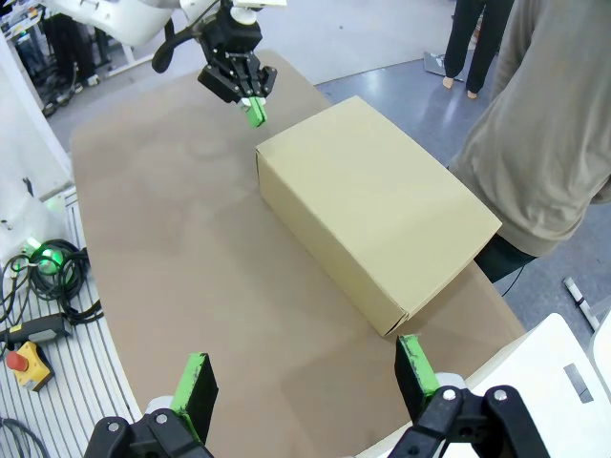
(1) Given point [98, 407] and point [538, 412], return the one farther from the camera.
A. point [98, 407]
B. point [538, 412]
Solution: A.
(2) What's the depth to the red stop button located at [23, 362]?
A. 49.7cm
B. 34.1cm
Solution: A.
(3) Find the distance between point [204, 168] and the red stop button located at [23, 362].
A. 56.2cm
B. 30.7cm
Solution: A.
